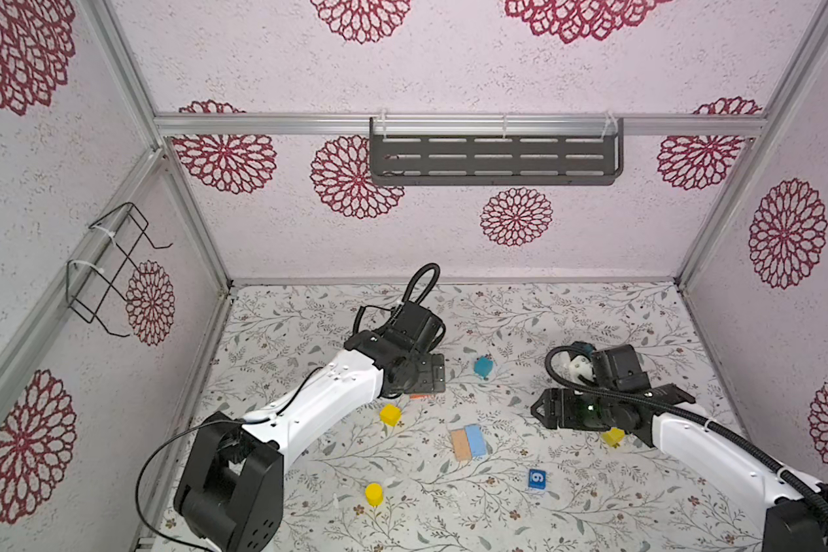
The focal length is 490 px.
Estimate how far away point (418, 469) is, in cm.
92.2
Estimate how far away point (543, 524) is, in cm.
85.9
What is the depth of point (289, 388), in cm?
104.1
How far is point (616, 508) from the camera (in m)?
0.877
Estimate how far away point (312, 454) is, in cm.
94.1
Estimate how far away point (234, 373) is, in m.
1.069
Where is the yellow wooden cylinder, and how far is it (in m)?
(373, 494), 0.868 m
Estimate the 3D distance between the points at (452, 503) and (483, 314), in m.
0.465
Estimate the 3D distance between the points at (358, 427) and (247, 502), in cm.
52.8
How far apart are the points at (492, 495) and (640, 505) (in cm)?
26.6
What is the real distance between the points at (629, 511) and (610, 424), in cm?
24.8
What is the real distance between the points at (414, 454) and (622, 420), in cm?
42.9
